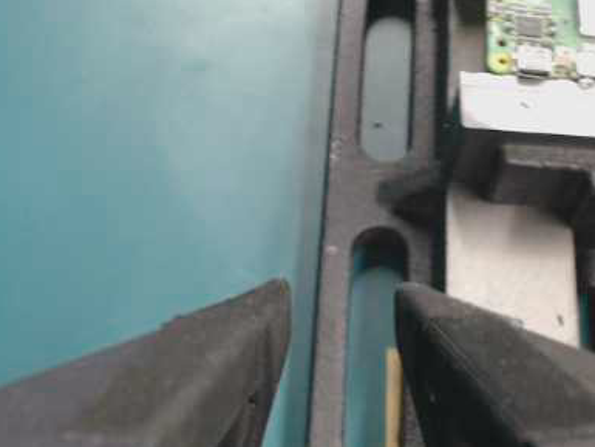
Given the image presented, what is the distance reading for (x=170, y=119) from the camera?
319 millimetres

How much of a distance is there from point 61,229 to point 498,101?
5.28 inches

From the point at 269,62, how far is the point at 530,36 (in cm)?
9.8

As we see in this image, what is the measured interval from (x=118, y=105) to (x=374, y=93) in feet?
0.28

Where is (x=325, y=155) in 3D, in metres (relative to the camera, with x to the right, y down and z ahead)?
(0.009, -0.022, 0.314)

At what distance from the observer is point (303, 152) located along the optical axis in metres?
0.32

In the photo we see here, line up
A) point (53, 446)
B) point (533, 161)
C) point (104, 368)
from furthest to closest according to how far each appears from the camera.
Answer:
point (533, 161) > point (104, 368) > point (53, 446)

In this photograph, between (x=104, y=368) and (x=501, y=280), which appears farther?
(x=501, y=280)

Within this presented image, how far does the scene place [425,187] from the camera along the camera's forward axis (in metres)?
0.28

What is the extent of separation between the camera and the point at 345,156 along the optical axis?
302 mm

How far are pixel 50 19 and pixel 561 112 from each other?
0.582 feet

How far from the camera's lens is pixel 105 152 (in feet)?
1.02

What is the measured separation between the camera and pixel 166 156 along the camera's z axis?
0.31 m

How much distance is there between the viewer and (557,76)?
26.0cm

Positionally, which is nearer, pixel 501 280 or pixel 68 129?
pixel 501 280

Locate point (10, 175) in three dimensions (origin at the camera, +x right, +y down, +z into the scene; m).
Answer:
(-0.089, -0.015, 0.306)

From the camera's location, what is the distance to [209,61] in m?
0.33

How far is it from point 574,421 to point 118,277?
0.22 meters

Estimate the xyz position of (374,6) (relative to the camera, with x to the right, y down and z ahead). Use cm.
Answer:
(2.7, -7.5, 34.5)

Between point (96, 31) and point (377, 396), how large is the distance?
0.16m

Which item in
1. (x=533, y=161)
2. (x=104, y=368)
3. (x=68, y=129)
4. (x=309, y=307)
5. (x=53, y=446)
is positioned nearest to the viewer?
(x=53, y=446)

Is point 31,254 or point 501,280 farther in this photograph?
point 31,254

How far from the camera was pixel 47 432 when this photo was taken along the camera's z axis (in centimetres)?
8.2
